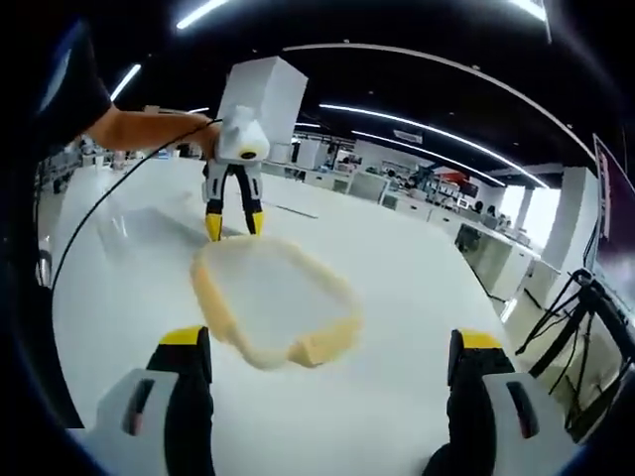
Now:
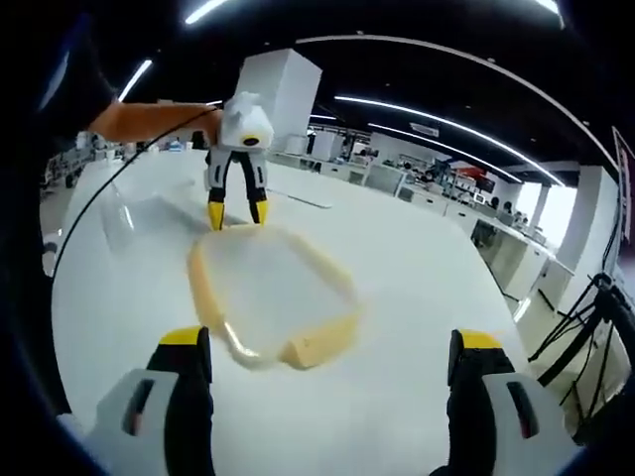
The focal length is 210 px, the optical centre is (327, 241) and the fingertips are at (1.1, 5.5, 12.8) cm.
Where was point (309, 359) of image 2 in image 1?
[316, 358]
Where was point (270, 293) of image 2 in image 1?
[273, 299]
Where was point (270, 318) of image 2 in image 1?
[276, 322]
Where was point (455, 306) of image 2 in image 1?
[446, 310]
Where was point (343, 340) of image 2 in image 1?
[345, 342]
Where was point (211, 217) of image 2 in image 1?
[209, 229]
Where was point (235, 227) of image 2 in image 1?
[233, 238]
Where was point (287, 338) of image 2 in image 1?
[295, 338]
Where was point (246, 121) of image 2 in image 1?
[244, 136]
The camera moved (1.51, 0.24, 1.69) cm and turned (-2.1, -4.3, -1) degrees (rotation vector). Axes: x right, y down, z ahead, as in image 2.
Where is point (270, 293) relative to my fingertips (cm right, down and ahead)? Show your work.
In image 1: (273, 299)
Lens distortion: small
With the camera's turn undone = (273, 299) rotated by (2.1, 4.3, 1) degrees = (289, 289)
Disparity in x = 289 - 270 = 19 px
Pixels from centre = 289 - 327 = -38 px
Depth = (focal length * move right - pixels from centre * move ahead) / disparity = (210 * 1.51 - (-38) * 1.69) / 19 = (317.1 - (-64.22)) / 19 = 381.32 / 19 = 20.1 cm
Right of the camera ≈ -5.8 cm
Down from the camera ≈ 5.2 cm
Offset = (right, down, depth) - fingertips = (-5.8, 5.2, 20.1) - (1.1, 5.5, 12.8) = (-6.9, -0.3, 7.3) cm
If I closed now, would that point be between the fingertips? no
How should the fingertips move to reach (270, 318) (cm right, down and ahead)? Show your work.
In image 1: (276, 322)
Lens distortion: small
With the camera's turn undone = (276, 322) rotated by (2.1, 4.3, 1) degrees = (292, 311)
Disparity in x = 292 - 270 = 22 px
Pixels from centre = 292 - 327 = -35 px
Depth = (focal length * move right - pixels from centre * move ahead) / disparity = (210 * 1.51 - (-35) * 1.69) / 22 = (317.1 - (-59.15)) / 22 = 376.25 / 22 = 17.1 cm
Right of the camera ≈ -5.1 cm
Down from the camera ≈ 6.8 cm
Offset = (right, down, depth) - fingertips = (-5.1, 6.8, 17.1) - (1.1, 5.5, 12.8) = (-6.2, 1.3, 4.3) cm
If I closed now, would that point be between the fingertips? no
